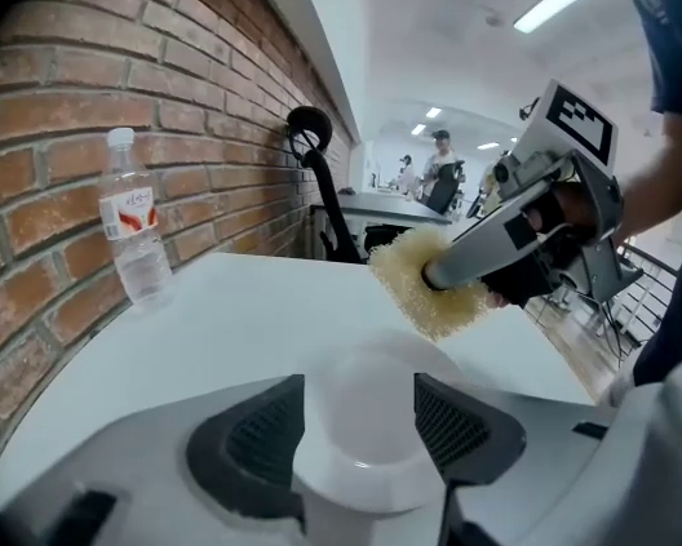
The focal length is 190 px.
> The spot at (235,293) or the spot at (207,133): which one is nearer the camera?
The closer one is the spot at (235,293).
> what is distance between the small white plate seen at (363,398) and the sponge seen at (420,289)
It comes to 0.094 m.
> Camera distance of the spot at (220,129)?
About 0.348 m.
> If you stretched a string from the spot at (231,141) straight to the spot at (207,133), how long would it be?
Just about 0.083 m.
> Estimate the camera's range to the sponge seen at (420,289).
Roughly 0.131 m from the viewpoint.
> Along the viewing direction, how far away is the small white plate seen at (363,398)?
0.134 m or so.
> The spot at (366,123) is it farther from camera than the spot at (231,141)?
Yes.
> Distance of the spot at (320,156) from the lens?
Around 0.494 m.
